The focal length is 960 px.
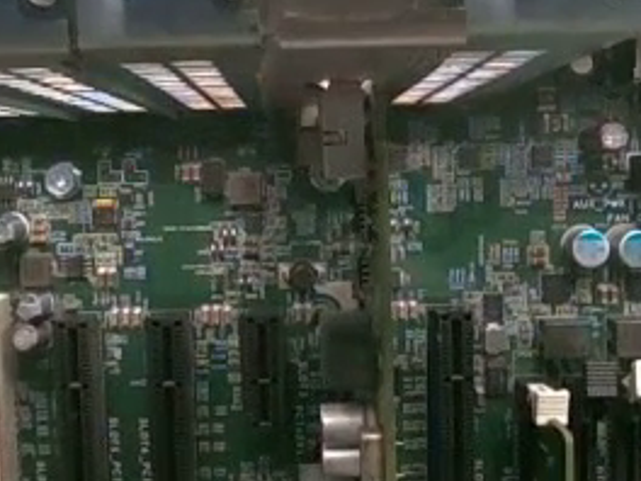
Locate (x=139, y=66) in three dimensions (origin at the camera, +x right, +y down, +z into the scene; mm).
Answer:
(-22, -22, 117)

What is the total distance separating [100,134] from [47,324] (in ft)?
0.142

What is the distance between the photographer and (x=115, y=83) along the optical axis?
138 mm

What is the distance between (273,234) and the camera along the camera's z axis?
0.211 metres

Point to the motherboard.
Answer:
(224, 251)

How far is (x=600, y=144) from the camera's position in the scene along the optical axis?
0.209 metres

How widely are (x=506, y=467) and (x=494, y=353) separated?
0.086ft

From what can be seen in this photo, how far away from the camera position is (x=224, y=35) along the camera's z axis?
102 mm

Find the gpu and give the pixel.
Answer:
(348, 370)

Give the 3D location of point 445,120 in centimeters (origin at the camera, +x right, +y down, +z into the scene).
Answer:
(2.7, -2.6, 21.0)

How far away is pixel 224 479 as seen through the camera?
0.214m

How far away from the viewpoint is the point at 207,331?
0.696 feet

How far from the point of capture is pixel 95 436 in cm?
20.9

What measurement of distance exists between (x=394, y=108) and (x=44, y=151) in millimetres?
78

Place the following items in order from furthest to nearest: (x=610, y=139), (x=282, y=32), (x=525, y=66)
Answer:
(x=610, y=139) > (x=525, y=66) > (x=282, y=32)

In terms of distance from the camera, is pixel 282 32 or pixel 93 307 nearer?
pixel 282 32

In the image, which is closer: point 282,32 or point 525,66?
point 282,32

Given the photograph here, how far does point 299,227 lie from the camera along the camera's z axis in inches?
8.30

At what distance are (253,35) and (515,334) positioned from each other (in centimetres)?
12.9
